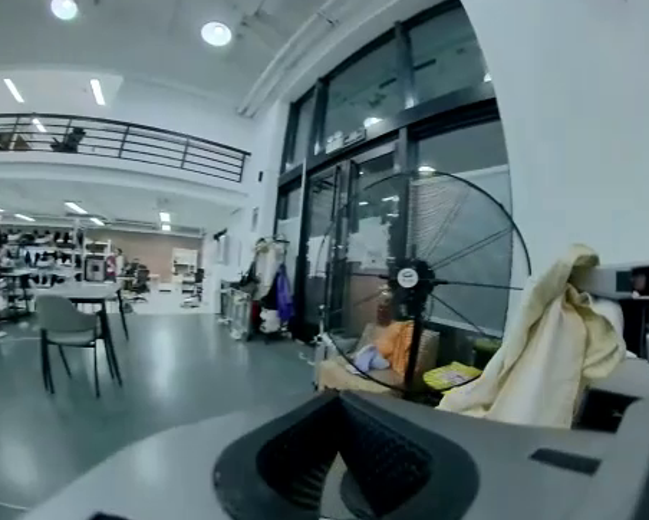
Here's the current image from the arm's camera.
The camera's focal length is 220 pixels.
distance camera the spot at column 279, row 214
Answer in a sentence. Its depth is about 4.08 metres.
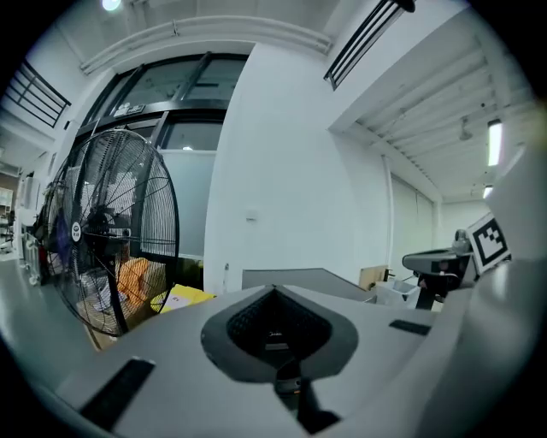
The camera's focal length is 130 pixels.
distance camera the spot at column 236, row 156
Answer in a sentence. Its depth is about 1.07 metres.
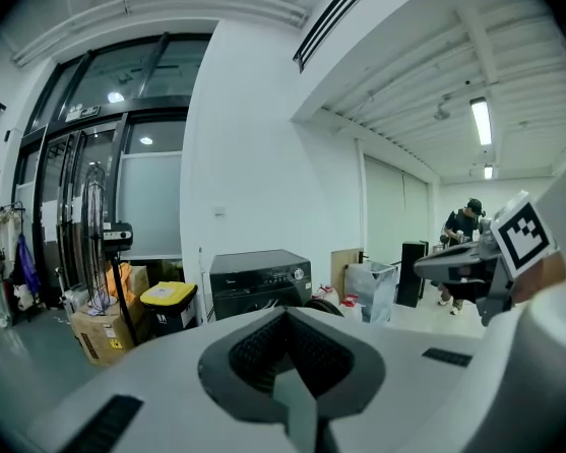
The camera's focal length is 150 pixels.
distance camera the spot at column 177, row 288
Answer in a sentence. Its depth is about 1.12 metres.
